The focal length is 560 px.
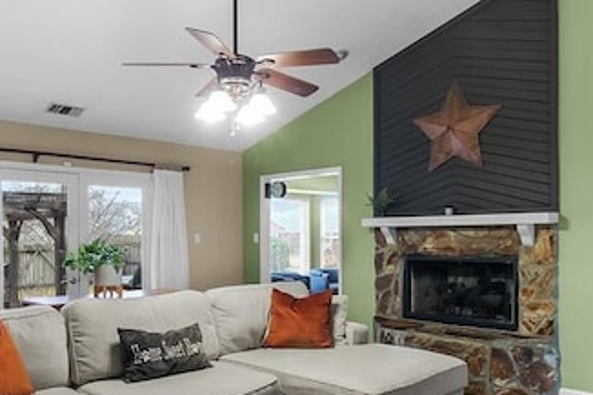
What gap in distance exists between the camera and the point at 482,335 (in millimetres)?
4792

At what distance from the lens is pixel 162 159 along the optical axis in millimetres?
6487

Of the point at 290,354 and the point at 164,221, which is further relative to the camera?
the point at 164,221

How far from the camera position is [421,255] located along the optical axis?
534 cm

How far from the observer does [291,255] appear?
10.9 meters

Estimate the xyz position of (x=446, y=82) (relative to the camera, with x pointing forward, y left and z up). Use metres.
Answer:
(5.31, -1.37, 1.03)

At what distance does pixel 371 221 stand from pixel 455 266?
92cm

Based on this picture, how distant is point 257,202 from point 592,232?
12.6 ft

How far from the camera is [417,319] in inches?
212

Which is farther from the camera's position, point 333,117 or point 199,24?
point 333,117

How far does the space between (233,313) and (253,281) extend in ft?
10.1

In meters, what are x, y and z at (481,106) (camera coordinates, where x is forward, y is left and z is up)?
(5.05, -1.61, 0.77)

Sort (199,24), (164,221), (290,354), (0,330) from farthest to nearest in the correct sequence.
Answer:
(164,221), (199,24), (290,354), (0,330)

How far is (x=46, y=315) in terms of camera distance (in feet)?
10.3

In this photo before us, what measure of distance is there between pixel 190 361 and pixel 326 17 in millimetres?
3051

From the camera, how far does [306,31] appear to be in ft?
16.3

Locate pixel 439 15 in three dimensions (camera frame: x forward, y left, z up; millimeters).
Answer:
(5212, -1263, 1593)

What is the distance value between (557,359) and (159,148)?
4.60 metres

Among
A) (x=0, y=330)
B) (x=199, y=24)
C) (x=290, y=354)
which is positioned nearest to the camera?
(x=0, y=330)

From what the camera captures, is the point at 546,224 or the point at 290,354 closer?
the point at 290,354

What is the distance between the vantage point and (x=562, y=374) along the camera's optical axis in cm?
449

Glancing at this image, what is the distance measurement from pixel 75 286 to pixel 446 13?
4.46 m

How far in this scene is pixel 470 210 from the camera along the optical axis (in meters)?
5.04
